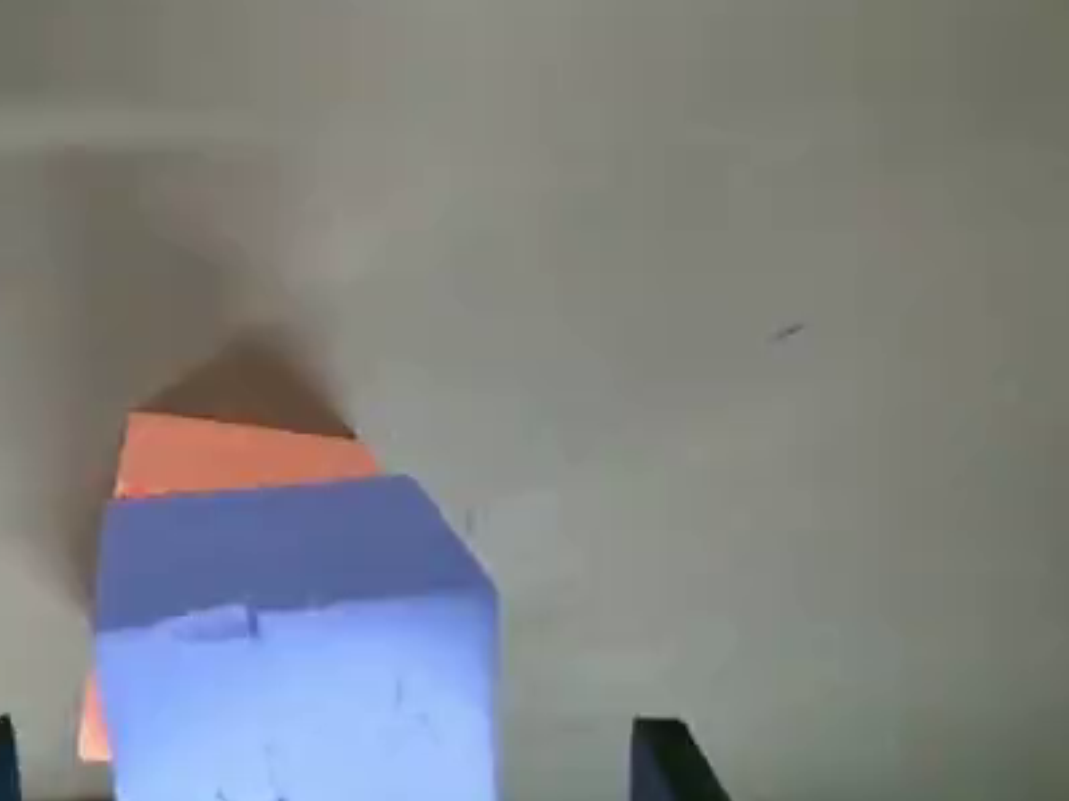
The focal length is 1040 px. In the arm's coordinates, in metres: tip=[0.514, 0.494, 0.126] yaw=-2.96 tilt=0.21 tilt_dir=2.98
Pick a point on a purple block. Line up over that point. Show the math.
Purple block: pixel (298, 638)
Where the gripper would land: (332, 726)
Offset right in the picture ≈ -0.005 m
Offset up in the picture ≈ 0.018 m
Picture right, in the arm's axes = (cos(yaw), sin(yaw)) = (cos(-2.96), sin(-2.96)) = (-0.984, -0.181)
Picture up, in the arm's axes = (-sin(yaw), cos(yaw)) = (0.181, -0.984)
Move = offset right · picture right + offset up · picture up = -0.005 · (-0.984, -0.181) + 0.018 · (0.181, -0.984) = (0.008, -0.017) m
Target = tip + move = (0.514, 0.494) + (0.008, -0.017) = (0.522, 0.477) m
Distance to move = √(0.008² + (-0.017)²) = 0.019 m
Lined up before the move (within 0.02 m)? 0.019 < 0.02, so yes
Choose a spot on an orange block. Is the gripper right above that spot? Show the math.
Orange block: pixel (175, 454)
Where the gripper would land: (332, 726)
Offset right in the picture ≈ -0.023 m
Offset up in the picture ≈ 0.015 m
Picture right, in the arm's axes = (cos(yaw), sin(yaw)) = (cos(-2.96), sin(-2.96)) = (-0.984, -0.181)
Picture up, in the arm's axes = (-sin(yaw), cos(yaw)) = (0.181, -0.984)
Move = offset right · picture right + offset up · picture up = -0.023 · (-0.984, -0.181) + 0.015 · (0.181, -0.984) = (0.025, -0.011) m
Target = tip + move = (0.514, 0.494) + (0.025, -0.011) = (0.539, 0.483) m
Distance to move = √(0.025² + (-0.011)²) = 0.027 m
Lined up (within 0.02 m)? 0.027 ≥ 0.02, so no
